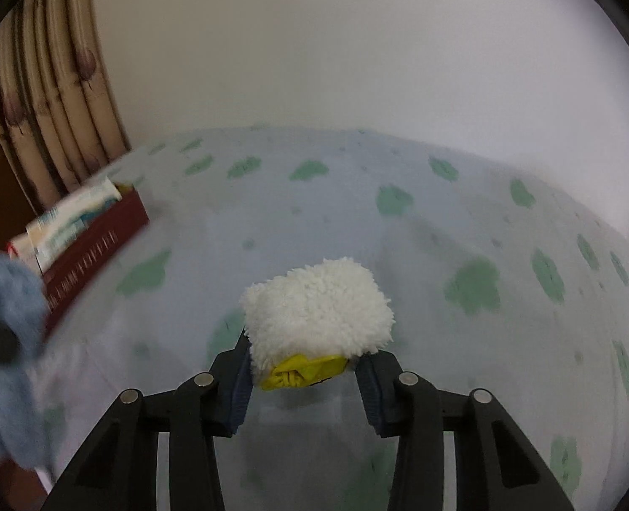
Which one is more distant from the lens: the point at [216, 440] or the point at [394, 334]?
The point at [394, 334]

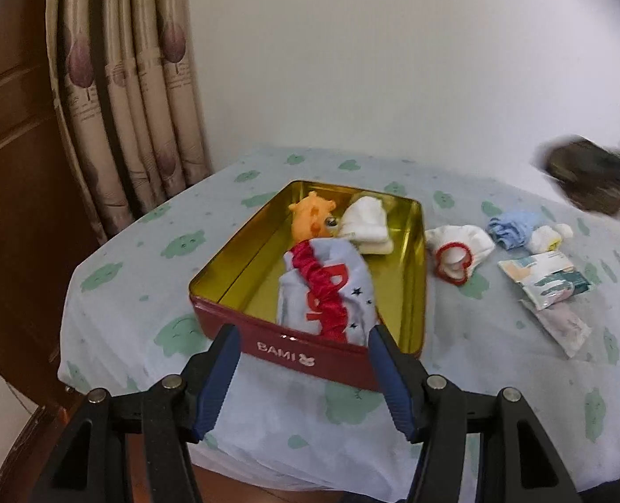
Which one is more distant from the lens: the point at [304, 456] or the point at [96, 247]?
The point at [96, 247]

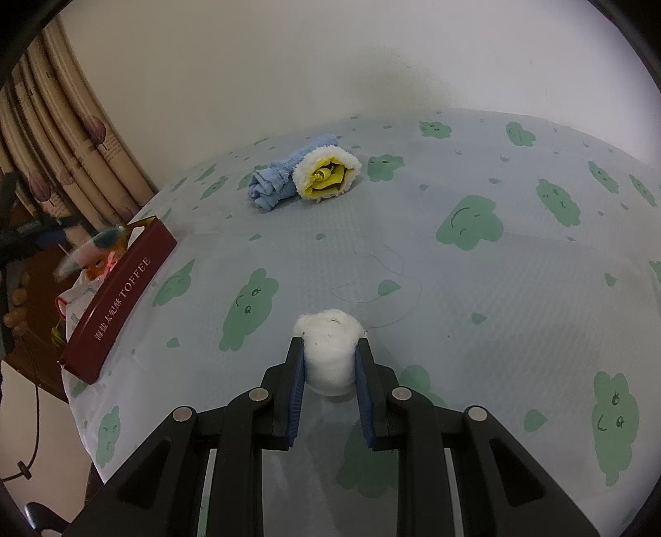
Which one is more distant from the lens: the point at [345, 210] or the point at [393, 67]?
The point at [393, 67]

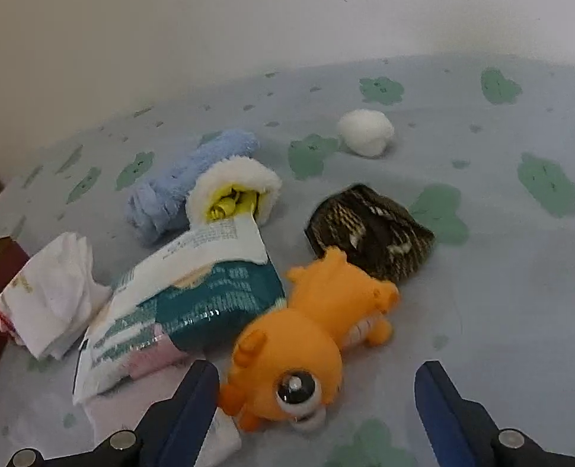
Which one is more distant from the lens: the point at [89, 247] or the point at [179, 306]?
The point at [89, 247]

